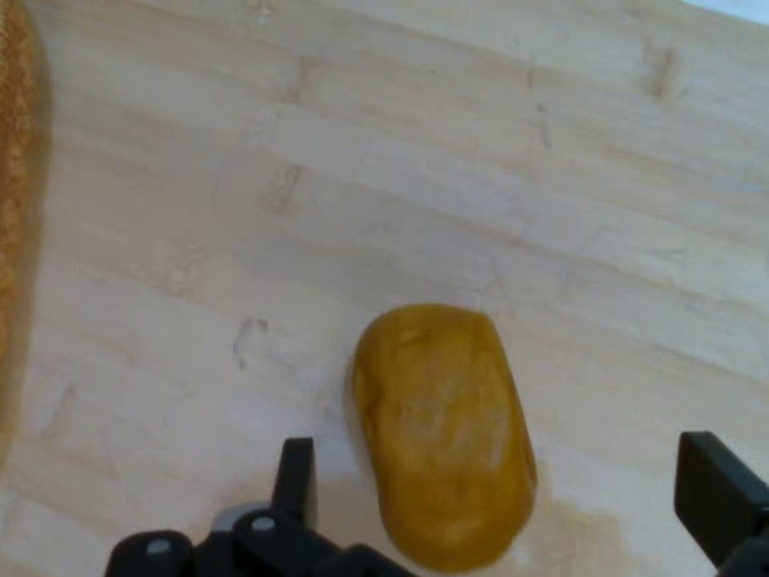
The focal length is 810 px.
the brownish-yellow potato span - 9.2 centimeters.
breadth of the brownish-yellow potato - 5.2 centimeters.
the brownish-yellow potato depth (from camera) - 26.2 centimeters.
